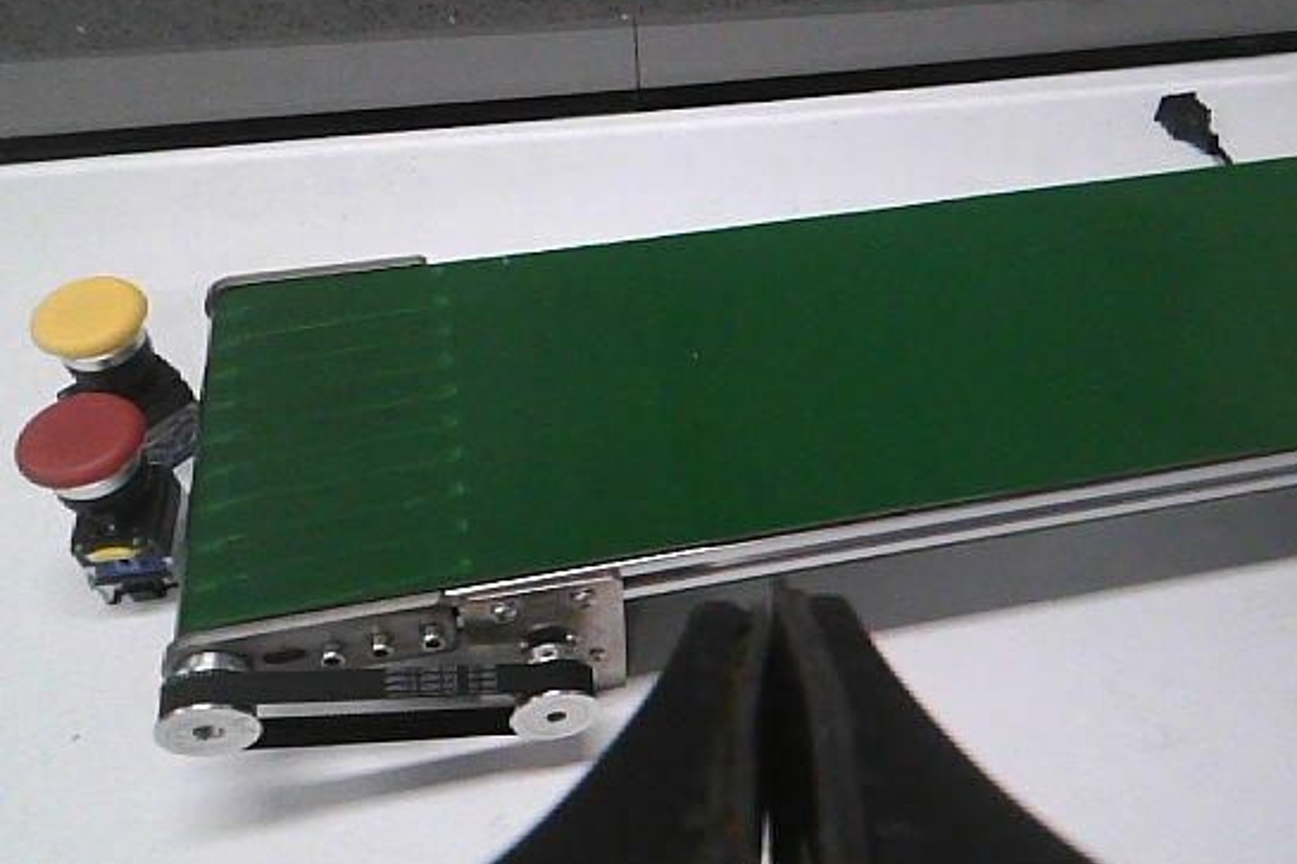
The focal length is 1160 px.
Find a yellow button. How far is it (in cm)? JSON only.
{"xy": [91, 317], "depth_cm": 41.9}
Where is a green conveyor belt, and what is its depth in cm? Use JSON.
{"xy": [453, 424], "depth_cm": 39.8}
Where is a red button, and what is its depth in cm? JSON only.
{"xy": [82, 439], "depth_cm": 38.1}
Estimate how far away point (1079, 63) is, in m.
0.674
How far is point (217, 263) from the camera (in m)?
0.544
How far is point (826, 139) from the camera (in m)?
0.621
